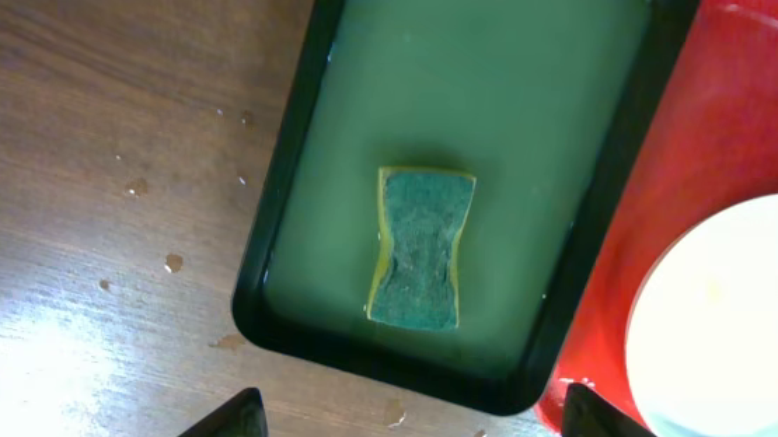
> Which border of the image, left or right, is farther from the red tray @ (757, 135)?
left
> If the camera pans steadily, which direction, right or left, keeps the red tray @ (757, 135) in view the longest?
right
